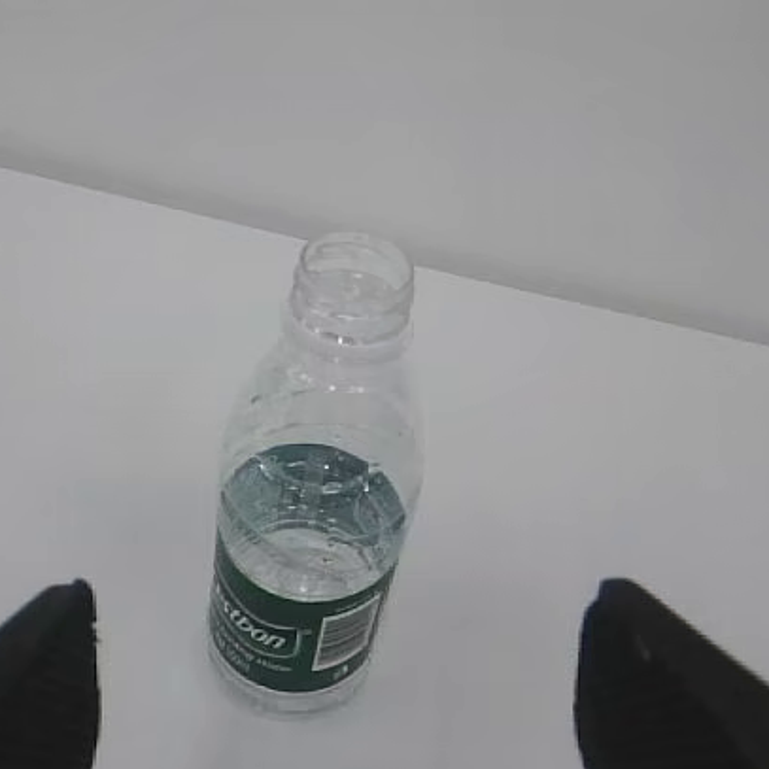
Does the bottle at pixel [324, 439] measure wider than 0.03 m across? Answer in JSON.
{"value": true}
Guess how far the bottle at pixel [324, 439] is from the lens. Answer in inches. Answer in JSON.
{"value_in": 9.8}
